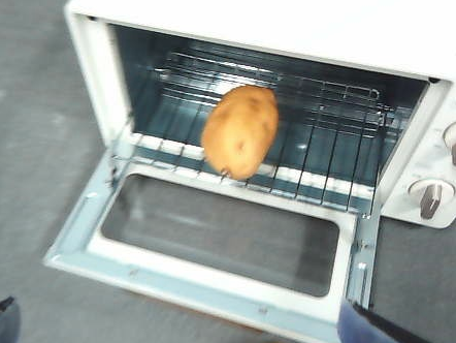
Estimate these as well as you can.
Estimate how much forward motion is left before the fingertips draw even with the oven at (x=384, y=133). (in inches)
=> 14.6 in.
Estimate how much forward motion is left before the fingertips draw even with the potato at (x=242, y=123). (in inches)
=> 11.0 in.
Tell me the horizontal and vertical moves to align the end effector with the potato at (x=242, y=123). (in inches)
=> Right: 1.9 in, up: 0.2 in.
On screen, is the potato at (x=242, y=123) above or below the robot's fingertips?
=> Above.
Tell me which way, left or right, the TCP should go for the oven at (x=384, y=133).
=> Right.
